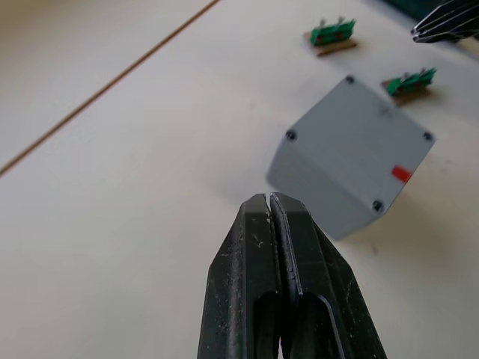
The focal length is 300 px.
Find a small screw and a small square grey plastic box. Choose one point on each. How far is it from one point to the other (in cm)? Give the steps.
Small screw: at (292, 136), depth ≈ 17.2 cm
Small square grey plastic box: at (349, 155), depth ≈ 16.8 cm
Gap across the image ≈ 3.4 cm
Depth gap = 17.2 - 16.8 = 0.4 cm
Distance = sqrt(gap across the image^2 + depth gap^2) = sqrt(3.4^2 + 0.4^2) = 3.4 cm
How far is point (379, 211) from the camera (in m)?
0.157
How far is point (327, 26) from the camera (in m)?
0.275
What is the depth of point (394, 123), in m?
0.184
